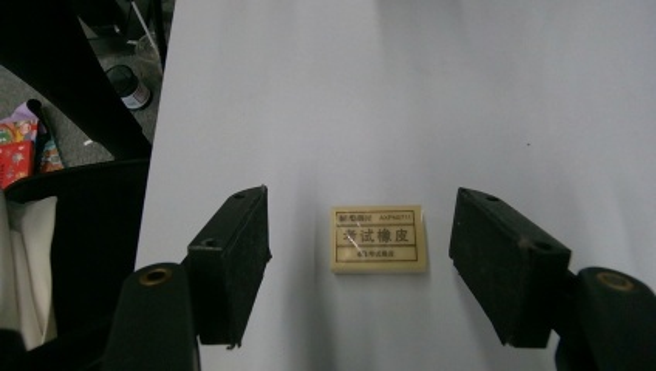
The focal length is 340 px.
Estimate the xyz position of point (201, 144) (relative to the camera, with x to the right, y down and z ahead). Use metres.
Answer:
(-0.056, -0.018, 0.150)

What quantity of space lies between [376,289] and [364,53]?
0.349 ft

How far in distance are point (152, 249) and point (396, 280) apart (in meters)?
0.098

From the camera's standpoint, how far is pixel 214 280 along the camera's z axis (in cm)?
6.7

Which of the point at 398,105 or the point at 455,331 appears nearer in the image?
the point at 455,331

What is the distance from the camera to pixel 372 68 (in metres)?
0.155

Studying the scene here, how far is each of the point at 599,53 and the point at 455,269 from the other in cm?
11.7

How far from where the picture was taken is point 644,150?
0.426 ft

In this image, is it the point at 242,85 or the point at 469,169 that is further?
the point at 242,85

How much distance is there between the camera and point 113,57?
103.8cm

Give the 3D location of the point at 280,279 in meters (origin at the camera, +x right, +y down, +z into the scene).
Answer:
(-0.018, 0.036, 0.127)

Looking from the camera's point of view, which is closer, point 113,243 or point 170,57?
point 170,57

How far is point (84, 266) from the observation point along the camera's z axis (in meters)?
0.235

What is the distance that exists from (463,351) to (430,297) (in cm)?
2.0

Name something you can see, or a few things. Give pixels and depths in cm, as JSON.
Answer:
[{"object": "small yellowish eraser", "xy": [378, 238], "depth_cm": 11.6}, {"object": "bottle", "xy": [132, 87], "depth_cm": 90.6}]

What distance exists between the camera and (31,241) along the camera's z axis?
241mm

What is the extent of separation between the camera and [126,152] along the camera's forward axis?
1.395ft

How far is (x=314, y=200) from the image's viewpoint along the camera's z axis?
13.6cm
